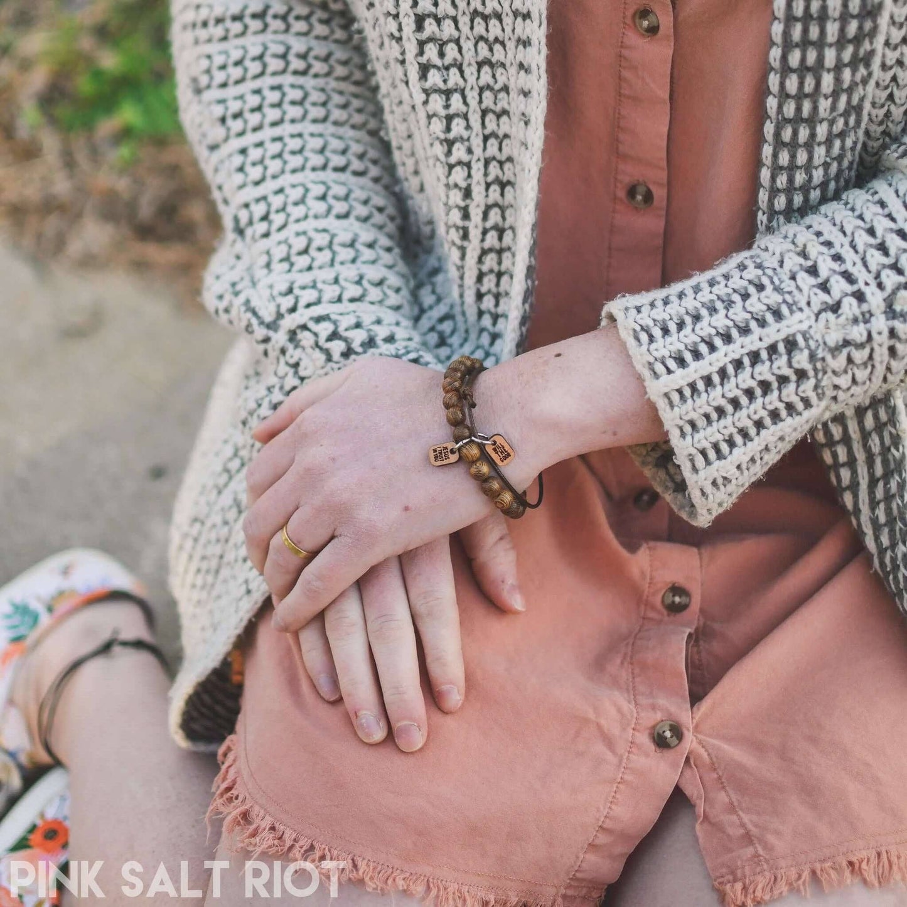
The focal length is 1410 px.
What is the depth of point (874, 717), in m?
0.583
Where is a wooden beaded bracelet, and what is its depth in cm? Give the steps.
Location: (477, 440)
Opposite edges: (448, 366), (511, 519)
Apparent size = √((511 - 448)² + (519 - 366)²) = 165 px
Real size ≈ 6.8 cm
Depth = focal length · real size / apparent size = 1410 · 6.8 / 165 = 58.1 cm
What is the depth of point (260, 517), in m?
0.609
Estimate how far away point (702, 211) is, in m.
0.615
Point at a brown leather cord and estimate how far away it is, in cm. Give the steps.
Location: (474, 432)
Opposite edges: (464, 376), (529, 509)
Apparent size = √((529 - 464)² + (509 - 376)²) = 148 px
Real size ≈ 6.2 cm
Depth = focal length · real size / apparent size = 1410 · 6.2 / 148 = 59.1 cm
